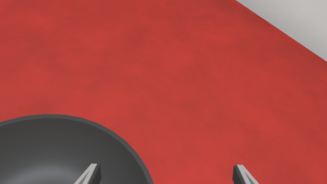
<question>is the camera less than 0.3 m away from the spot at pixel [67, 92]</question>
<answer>yes</answer>
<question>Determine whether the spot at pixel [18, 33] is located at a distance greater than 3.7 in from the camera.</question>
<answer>yes</answer>
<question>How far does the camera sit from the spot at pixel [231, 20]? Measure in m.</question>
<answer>approx. 0.325 m</answer>
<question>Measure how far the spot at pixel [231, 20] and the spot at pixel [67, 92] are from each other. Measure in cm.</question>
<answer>approx. 23.4 cm</answer>
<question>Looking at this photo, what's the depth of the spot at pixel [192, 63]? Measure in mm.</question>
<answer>approx. 252 mm</answer>
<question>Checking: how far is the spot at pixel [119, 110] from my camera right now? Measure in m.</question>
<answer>approx. 0.197 m</answer>
